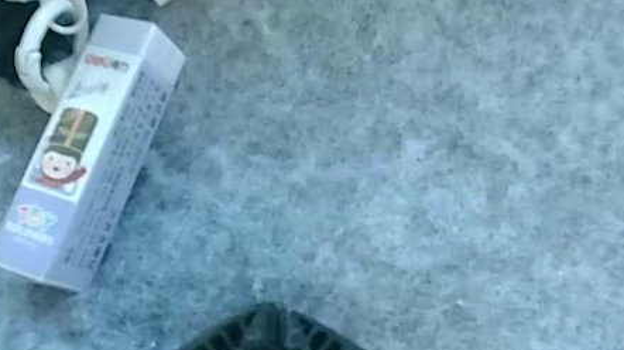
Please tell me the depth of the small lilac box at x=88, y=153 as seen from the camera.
That's 13 centimeters.
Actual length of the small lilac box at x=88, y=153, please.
I'd guess 6 centimeters.
